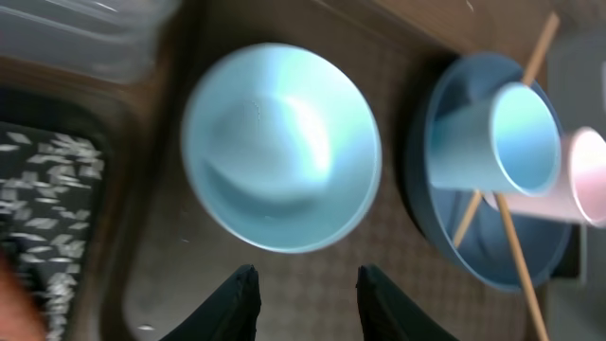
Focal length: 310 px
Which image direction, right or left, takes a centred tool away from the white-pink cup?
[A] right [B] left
B
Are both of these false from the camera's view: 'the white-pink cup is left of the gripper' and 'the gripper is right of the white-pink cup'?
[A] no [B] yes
B
